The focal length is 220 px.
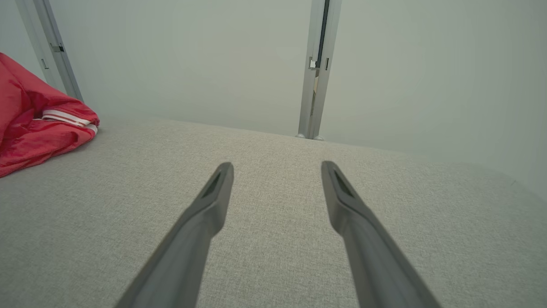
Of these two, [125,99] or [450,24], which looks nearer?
[450,24]

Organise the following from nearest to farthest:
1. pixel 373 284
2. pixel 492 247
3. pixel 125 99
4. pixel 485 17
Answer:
1. pixel 373 284
2. pixel 492 247
3. pixel 485 17
4. pixel 125 99

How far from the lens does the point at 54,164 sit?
1.179 feet

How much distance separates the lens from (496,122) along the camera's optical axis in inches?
25.75

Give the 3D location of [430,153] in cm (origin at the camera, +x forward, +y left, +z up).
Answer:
(74.0, -52.5, 0.1)

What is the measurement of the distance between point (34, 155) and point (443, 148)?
1031 millimetres

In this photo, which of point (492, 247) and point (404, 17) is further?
point (404, 17)

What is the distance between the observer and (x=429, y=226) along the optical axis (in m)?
0.288

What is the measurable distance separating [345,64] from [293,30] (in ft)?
0.622

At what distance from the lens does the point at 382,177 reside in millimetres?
375

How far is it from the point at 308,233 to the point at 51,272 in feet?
0.915

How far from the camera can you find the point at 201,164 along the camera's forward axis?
372 millimetres

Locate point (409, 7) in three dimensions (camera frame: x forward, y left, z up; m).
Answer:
(0.571, -0.360, 0.387)

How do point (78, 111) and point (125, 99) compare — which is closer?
point (78, 111)

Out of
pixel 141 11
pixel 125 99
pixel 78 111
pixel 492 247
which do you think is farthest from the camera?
pixel 125 99

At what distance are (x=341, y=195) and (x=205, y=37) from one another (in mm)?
780

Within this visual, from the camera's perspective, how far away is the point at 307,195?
0.318 m

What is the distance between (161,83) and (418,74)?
871mm

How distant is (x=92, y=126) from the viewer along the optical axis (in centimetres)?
44.3

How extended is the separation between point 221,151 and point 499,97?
795 millimetres

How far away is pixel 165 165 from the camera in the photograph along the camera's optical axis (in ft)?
1.198

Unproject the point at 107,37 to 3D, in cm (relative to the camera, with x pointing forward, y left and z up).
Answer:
(77.7, 61.3, 42.8)

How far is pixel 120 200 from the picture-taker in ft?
0.965
